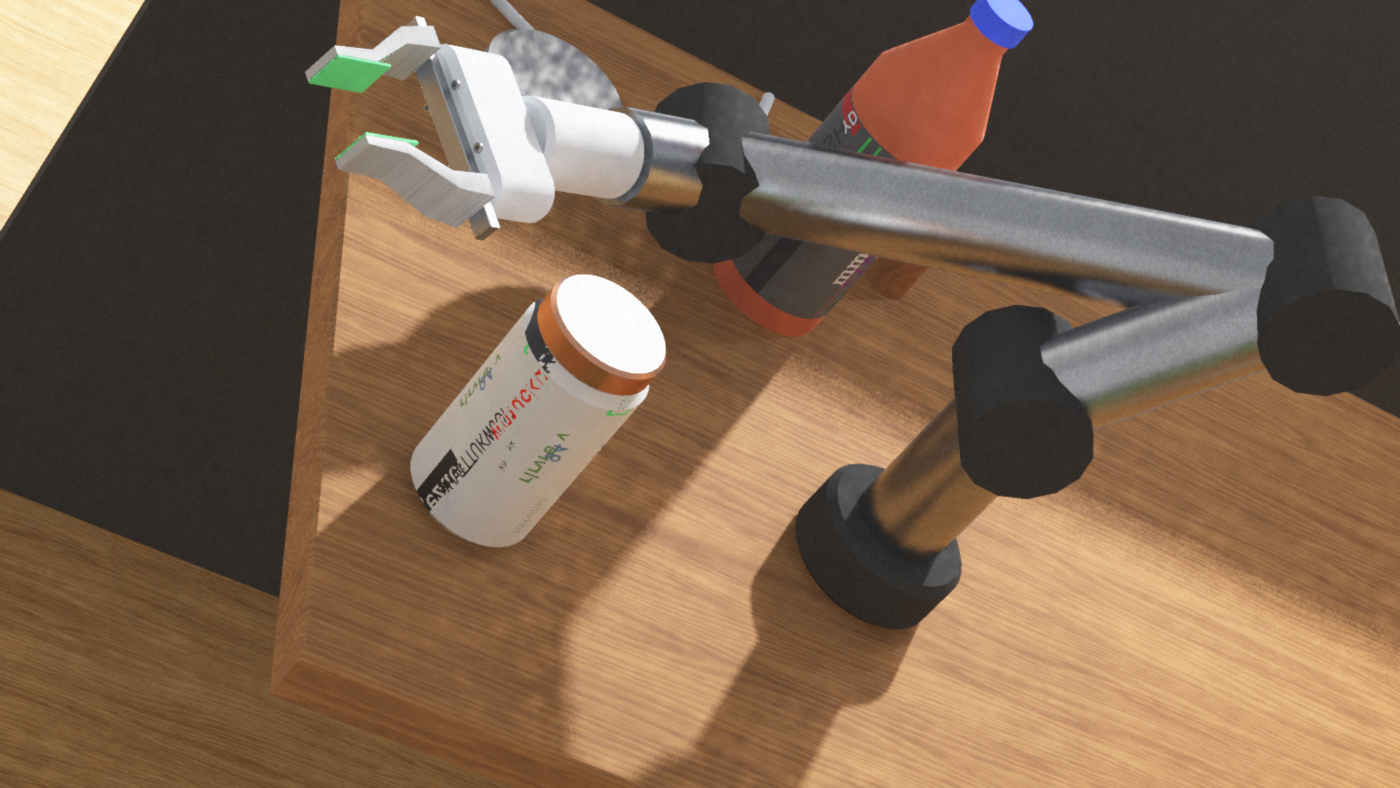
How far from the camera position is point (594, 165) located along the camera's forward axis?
1.325 m

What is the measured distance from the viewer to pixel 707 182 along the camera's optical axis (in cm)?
137.8

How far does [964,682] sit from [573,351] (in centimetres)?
33.0

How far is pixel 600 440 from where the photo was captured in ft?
3.980

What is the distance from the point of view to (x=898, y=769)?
132.2cm

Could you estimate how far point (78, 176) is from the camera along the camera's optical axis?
205.4cm

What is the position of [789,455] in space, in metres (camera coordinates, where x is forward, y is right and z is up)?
(1.438, 0.046, -0.032)

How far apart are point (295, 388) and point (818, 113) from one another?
483 millimetres

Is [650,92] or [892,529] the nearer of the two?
[892,529]

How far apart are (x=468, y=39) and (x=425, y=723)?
1.563 feet

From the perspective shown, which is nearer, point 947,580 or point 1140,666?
point 947,580

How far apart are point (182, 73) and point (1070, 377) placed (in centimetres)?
90.6

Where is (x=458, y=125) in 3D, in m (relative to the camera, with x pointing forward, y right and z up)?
(1.273, -0.110, 0.123)

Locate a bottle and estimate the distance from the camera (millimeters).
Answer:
(890, 120), 1420 millimeters

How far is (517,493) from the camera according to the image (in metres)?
1.224

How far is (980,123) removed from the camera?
143.0cm

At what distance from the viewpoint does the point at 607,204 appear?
1.366 meters
